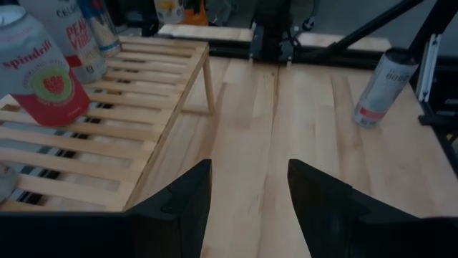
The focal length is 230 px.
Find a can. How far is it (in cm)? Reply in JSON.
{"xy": [396, 67], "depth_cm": 38.1}
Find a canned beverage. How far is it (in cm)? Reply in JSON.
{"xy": [40, 82], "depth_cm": 23.8}
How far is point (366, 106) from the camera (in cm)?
46.0
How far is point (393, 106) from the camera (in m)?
0.532
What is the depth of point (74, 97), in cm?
27.5
